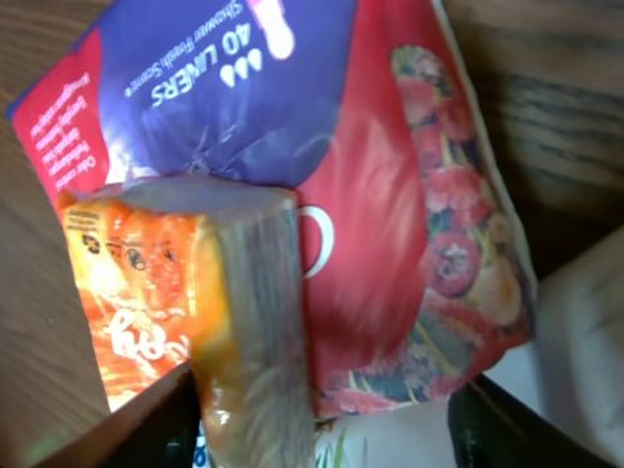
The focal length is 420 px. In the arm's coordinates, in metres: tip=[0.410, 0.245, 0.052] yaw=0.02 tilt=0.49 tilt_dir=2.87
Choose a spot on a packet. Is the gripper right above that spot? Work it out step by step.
Packet: at (185, 241)
Spot straight below the gripper: (323, 387)
Offset right in the picture: about -0.018 m
Offset up in the picture: about 0.037 m
Picture right, in the arm's axes = (cos(yaw), sin(yaw)) = (cos(0.02), sin(0.02)) = (1.000, 0.020)
Picture up, in the arm's axes = (-sin(yaw), cos(yaw)) = (-0.020, 1.000)
Move = offset right * picture right + offset up * picture up = -0.018 * (1.000, 0.020) + 0.037 * (-0.020, 1.000) = (-0.019, 0.037) m
New position = tip + move = (0.410, 0.245) + (-0.019, 0.037) = (0.391, 0.282) m
Distance to move = sqrt((-0.019)^2 + 0.037^2) = 0.042 m
Lined up (within 0.02 m)? 0.042 >= 0.02, so no
